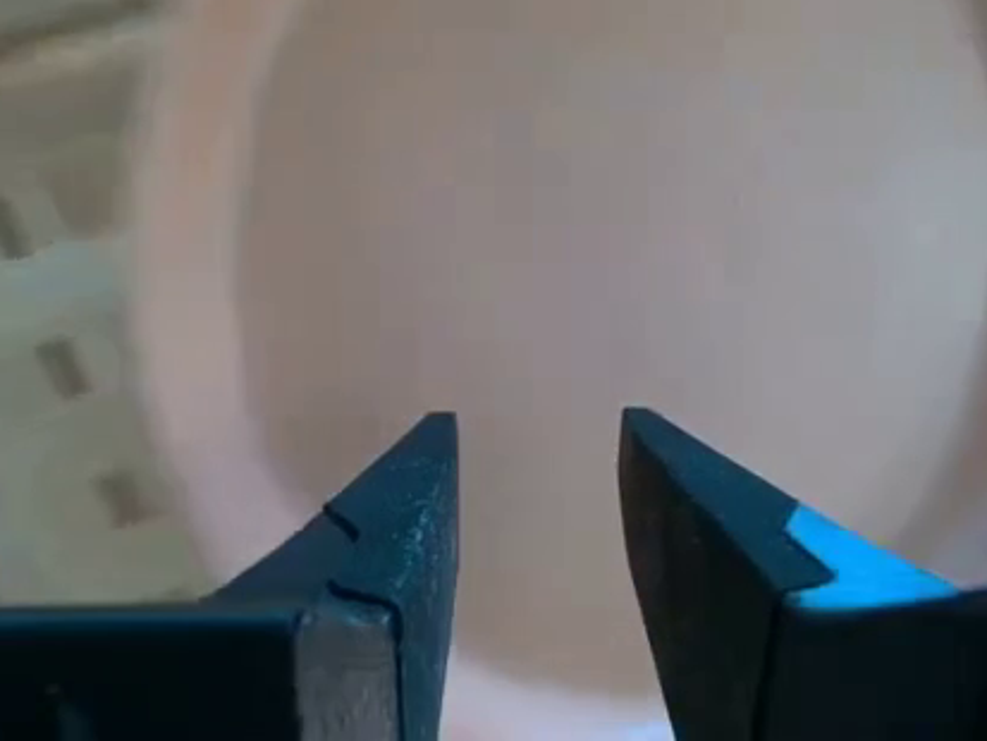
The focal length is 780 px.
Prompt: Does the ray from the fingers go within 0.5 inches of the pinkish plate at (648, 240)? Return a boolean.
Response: False

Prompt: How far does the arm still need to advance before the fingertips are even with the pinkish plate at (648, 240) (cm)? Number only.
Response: 5.7

